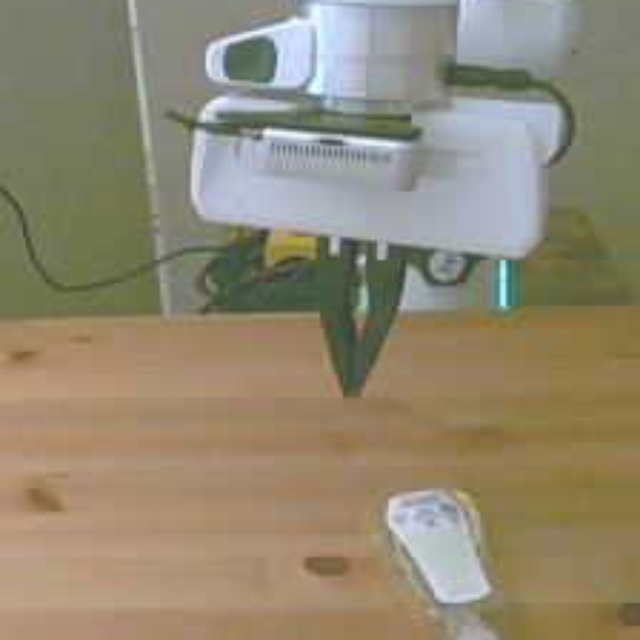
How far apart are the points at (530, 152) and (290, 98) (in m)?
0.130
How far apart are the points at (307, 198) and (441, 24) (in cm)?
11.8
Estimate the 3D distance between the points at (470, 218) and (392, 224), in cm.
4.3
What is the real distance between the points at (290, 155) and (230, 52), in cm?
6.4
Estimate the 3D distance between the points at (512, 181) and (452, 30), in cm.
8.4
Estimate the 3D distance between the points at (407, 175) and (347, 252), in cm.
5.9
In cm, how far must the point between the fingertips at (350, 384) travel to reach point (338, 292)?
6.1
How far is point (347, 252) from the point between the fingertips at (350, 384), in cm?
8.5
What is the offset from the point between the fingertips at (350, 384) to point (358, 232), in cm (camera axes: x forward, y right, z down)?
-4.6, 0.2, -8.5
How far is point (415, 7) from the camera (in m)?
0.559
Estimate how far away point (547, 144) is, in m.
0.589
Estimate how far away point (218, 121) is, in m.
0.628
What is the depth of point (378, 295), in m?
0.643
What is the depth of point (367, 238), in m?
0.633
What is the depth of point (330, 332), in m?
0.662
